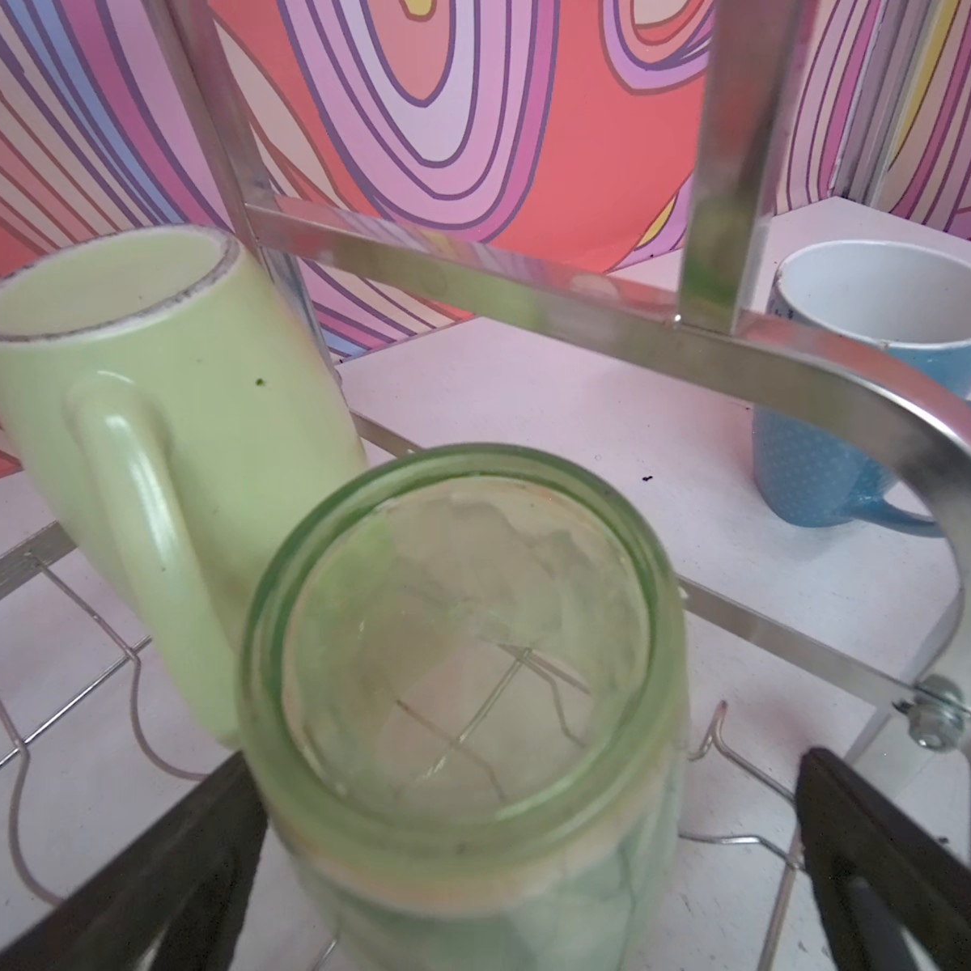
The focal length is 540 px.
### Is the blue mug located at 901,298 to your left, gripper-wise? Yes or no?
no

### Should the end effector go left or right so it's aligned with the dish rack located at 862,379?
right

### Need the vertical delta between the gripper's pointing axis and the dish rack located at 862,379 in tool coordinates.
up: 0.059 m

